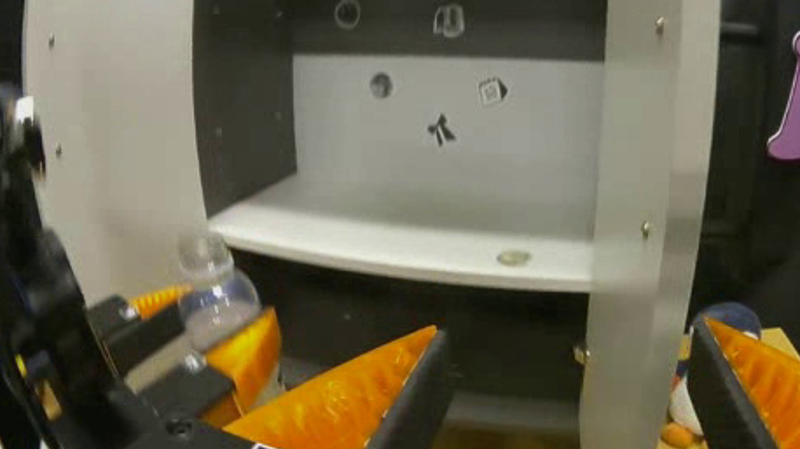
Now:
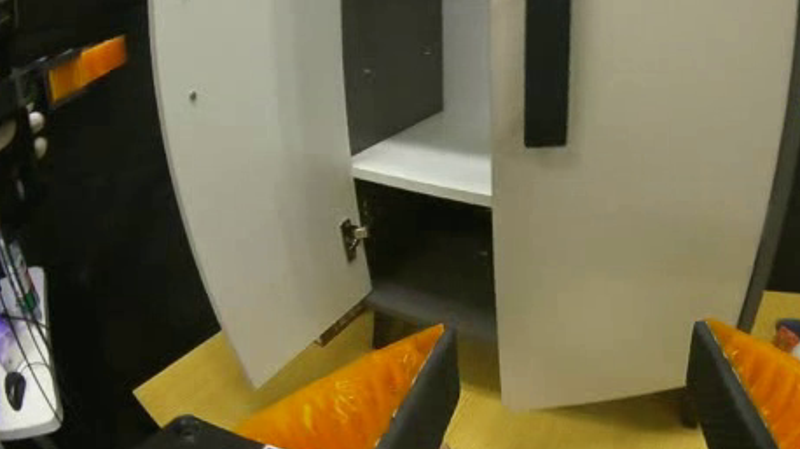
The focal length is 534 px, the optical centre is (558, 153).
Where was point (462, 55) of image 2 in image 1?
[316, 115]
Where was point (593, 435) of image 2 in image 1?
out of view
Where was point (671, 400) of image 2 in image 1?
out of view
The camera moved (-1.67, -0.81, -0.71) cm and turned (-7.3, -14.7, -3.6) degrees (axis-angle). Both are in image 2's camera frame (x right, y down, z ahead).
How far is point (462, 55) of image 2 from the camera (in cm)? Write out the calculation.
In image 1: (316, 115)
Lens distortion: too large to triangulate
Depth ≈ 81.7 cm
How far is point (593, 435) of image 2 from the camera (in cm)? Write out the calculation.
In image 1: out of view, so can't triangulate
Depth ≈ 57.5 cm
